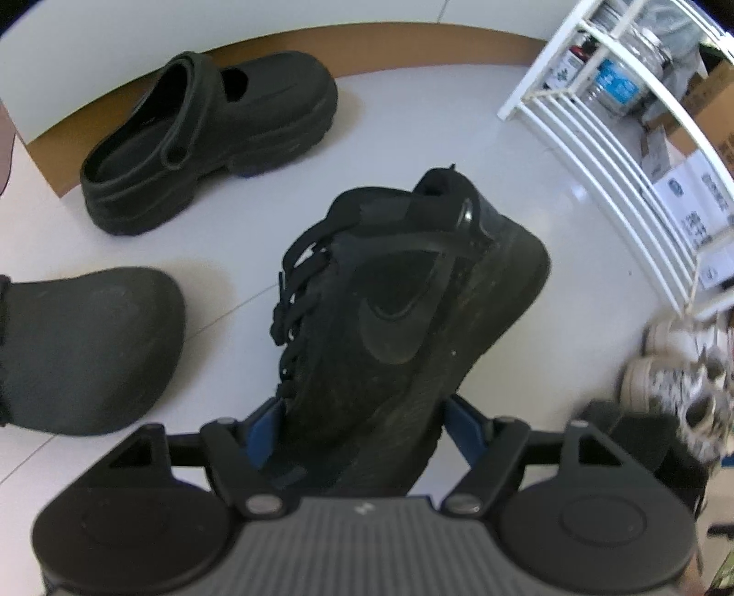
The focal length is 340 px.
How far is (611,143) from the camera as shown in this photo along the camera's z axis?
481 millimetres

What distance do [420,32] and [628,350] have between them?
0.49 m

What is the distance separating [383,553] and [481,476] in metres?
0.03

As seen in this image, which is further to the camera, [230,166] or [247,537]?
[230,166]

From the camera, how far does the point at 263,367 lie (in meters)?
0.23

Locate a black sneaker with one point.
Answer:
(404, 293)

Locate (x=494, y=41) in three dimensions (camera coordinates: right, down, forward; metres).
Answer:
(0.215, -0.473, 0.401)

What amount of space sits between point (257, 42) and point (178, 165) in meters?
0.15

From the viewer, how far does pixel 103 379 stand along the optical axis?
0.15m

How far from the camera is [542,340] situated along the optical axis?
0.30 meters

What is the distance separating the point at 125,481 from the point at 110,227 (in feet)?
0.80

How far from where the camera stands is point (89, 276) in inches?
6.51

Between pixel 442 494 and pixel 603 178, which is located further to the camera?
pixel 603 178

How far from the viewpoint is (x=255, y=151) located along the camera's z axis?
0.25 meters

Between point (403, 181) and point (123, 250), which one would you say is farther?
point (403, 181)

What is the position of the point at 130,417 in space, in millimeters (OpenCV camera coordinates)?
(-147, 61, 165)

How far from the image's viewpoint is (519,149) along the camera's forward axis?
0.40 meters

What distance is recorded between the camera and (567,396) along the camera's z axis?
0.29m
